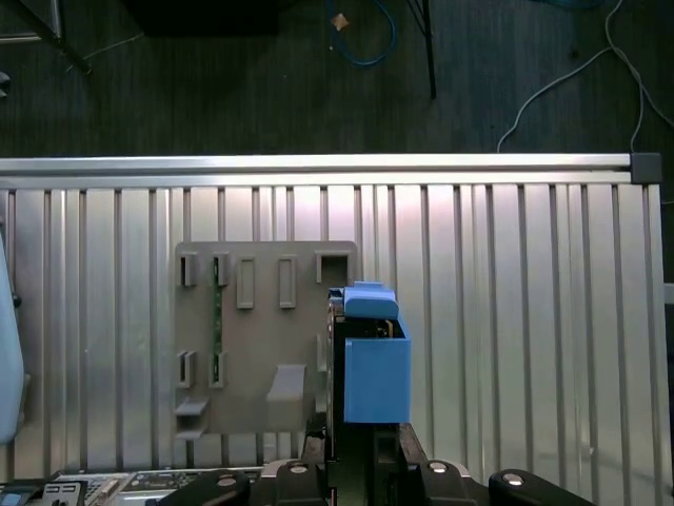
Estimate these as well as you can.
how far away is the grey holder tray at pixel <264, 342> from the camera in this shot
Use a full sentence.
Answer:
The grey holder tray at pixel <264, 342> lies at roughly 19 inches from the camera.
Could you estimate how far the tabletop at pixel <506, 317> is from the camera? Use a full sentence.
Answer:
The tabletop at pixel <506, 317> lies at roughly 19 inches from the camera.
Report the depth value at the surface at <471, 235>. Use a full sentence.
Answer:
Measured from the camera, the surface at <471, 235> is 20 inches away.
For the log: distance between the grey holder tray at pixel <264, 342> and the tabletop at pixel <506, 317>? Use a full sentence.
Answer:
A straight line from the grey holder tray at pixel <264, 342> to the tabletop at pixel <506, 317> would be 11 inches long.
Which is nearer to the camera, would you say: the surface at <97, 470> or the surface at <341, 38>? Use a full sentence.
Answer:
Between the surface at <97, 470> and the surface at <341, 38>, the one more in the foreground is the surface at <97, 470>.
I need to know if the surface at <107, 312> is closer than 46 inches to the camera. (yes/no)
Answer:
Yes.
